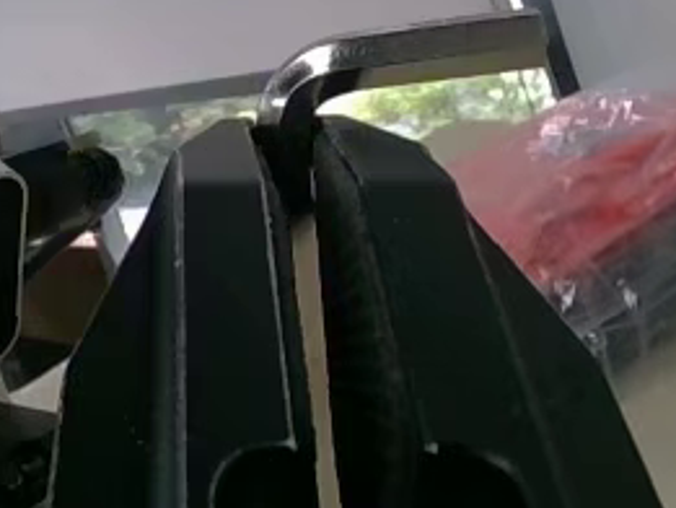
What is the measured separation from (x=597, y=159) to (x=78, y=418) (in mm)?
498

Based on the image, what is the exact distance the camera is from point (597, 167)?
0.532 meters

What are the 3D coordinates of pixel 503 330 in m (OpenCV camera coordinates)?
(0.010, 0.005, 0.071)

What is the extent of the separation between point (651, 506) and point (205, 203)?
35 millimetres

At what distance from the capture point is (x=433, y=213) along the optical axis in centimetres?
7.8

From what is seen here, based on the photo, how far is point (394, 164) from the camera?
0.084m

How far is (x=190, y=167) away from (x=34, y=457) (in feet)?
0.349

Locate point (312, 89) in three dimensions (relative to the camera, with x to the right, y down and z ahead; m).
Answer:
(-0.002, -0.015, 0.095)

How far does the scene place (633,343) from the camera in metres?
0.480

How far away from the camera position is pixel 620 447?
6.8cm

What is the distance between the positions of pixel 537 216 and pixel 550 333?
0.444 meters

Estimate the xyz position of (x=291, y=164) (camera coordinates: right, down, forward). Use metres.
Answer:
(-0.004, -0.008, 0.094)

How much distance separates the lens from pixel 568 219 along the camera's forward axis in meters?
0.503

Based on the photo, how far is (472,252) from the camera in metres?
0.075

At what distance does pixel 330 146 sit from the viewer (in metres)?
0.089

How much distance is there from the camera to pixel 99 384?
0.066m
